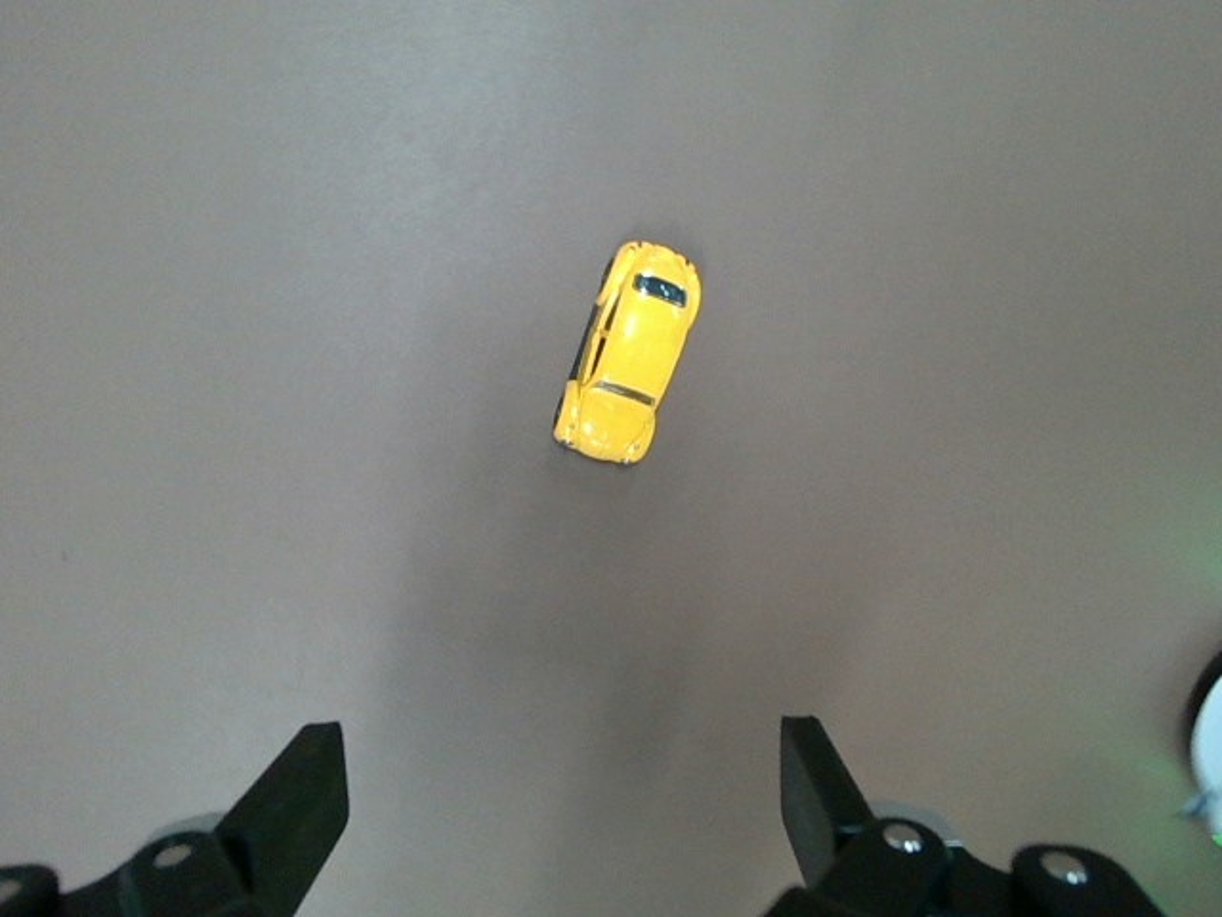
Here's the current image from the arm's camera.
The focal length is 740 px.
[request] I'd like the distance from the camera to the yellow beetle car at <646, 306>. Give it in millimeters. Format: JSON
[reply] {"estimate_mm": 334}
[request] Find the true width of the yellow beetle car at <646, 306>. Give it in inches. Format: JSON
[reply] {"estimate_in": 1.7}
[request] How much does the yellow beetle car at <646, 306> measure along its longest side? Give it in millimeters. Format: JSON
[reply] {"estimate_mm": 104}
